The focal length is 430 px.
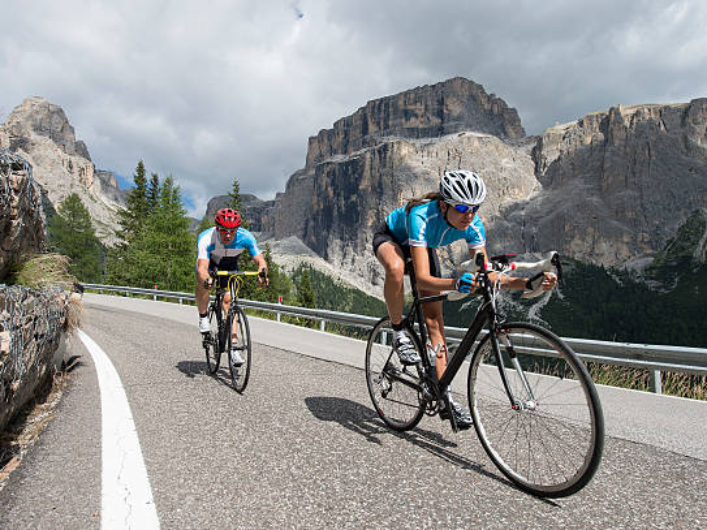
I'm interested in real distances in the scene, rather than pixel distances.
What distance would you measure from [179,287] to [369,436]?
31581mm

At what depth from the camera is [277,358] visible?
272 inches

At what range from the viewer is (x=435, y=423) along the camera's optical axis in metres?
3.75

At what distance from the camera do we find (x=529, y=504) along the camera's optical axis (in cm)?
236

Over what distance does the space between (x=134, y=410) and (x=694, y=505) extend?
4089 millimetres

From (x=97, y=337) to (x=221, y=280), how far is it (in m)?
5.14

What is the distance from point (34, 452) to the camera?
2893mm

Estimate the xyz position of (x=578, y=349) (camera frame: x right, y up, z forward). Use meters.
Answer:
(2.97, -1.12, 5.80)

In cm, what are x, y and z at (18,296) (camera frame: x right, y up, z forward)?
(-249, -23, 308)

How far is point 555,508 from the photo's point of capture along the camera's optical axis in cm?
232

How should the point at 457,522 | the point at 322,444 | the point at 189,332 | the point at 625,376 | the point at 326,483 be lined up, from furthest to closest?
the point at 189,332
the point at 625,376
the point at 322,444
the point at 326,483
the point at 457,522

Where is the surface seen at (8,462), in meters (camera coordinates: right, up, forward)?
(-2.25, -1.29, 2.70)

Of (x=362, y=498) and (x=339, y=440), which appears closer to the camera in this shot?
(x=362, y=498)

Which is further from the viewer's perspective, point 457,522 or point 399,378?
point 399,378

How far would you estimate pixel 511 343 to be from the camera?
2799 mm

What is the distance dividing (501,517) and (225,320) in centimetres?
389

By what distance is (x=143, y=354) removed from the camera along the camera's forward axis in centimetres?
687

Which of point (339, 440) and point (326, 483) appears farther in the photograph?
point (339, 440)

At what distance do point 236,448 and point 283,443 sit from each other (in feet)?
1.10

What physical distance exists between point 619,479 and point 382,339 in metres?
2.10

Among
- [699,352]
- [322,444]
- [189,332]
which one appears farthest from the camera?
[189,332]

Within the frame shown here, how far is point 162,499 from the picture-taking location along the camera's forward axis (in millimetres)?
2254

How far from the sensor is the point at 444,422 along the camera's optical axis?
3814 millimetres
